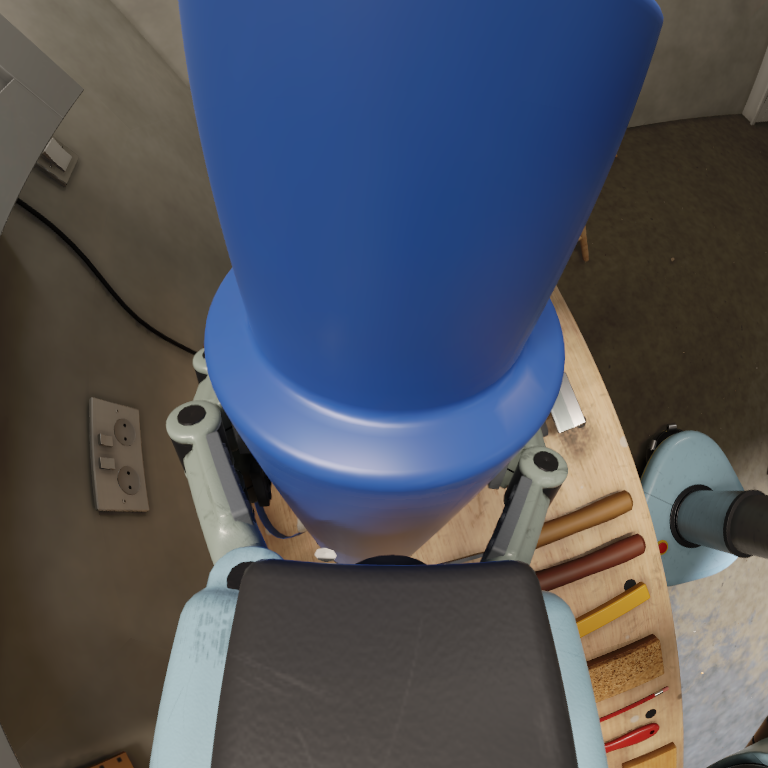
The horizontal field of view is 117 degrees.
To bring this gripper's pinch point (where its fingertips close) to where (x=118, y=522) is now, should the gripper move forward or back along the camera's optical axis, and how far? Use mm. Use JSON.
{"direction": "forward", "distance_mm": 217}

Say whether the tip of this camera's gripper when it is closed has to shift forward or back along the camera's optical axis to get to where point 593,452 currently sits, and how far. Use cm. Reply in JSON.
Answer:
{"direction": "forward", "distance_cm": 28.9}

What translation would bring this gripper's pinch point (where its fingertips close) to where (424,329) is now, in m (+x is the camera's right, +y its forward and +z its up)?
(0.007, -0.106, 0.002)

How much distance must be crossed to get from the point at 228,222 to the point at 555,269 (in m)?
0.038

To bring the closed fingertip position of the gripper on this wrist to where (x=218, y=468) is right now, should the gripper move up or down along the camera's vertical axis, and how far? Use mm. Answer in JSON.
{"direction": "down", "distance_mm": 22}

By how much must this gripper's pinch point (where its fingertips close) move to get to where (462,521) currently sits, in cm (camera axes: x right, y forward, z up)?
(10.6, 31.8, -18.5)

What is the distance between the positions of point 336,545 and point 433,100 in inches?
5.09

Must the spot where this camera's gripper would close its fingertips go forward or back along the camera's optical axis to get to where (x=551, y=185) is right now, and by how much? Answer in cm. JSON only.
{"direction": "back", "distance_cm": 11.9}

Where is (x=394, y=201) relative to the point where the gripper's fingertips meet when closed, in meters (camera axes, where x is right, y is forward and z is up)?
(0.004, -0.119, 0.010)

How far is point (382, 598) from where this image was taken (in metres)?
0.031

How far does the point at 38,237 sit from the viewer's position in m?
0.334

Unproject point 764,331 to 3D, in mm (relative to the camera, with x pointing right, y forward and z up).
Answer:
(1672, 1032, 231)

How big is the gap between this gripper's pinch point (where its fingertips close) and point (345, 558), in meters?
0.084

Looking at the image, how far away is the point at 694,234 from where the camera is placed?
4.021 feet

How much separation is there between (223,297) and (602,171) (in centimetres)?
6.9

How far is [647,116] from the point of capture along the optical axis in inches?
53.36

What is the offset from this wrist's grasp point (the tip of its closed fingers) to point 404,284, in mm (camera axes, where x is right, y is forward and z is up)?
(5, -111, 5)

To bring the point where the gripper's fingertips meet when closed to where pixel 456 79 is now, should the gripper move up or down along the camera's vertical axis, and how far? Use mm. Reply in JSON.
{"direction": "up", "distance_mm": 16}

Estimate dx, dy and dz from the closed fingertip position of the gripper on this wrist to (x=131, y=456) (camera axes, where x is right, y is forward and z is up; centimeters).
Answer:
(-33.4, 27.1, -10.1)

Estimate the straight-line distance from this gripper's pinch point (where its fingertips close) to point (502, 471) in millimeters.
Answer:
63
